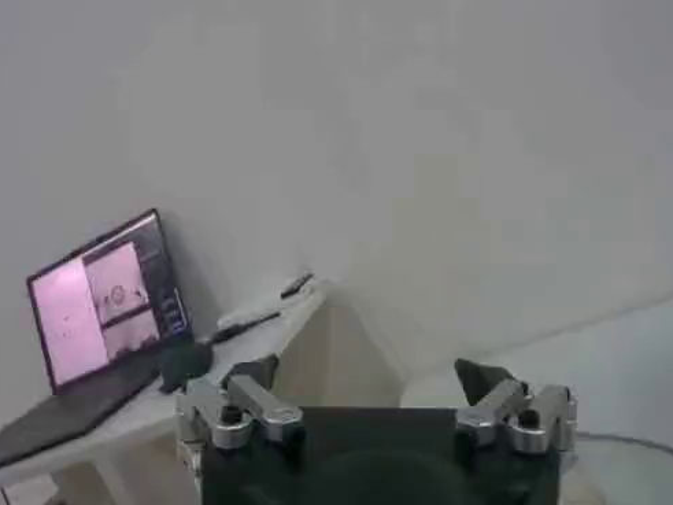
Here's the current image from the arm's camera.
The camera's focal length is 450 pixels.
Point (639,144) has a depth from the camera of 57.4 cm.
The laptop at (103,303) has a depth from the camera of 82.2 cm.
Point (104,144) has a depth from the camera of 80.4 cm.
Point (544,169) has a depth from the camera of 61.3 cm.
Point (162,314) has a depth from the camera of 77.1 cm.
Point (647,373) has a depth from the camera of 48.4 cm.
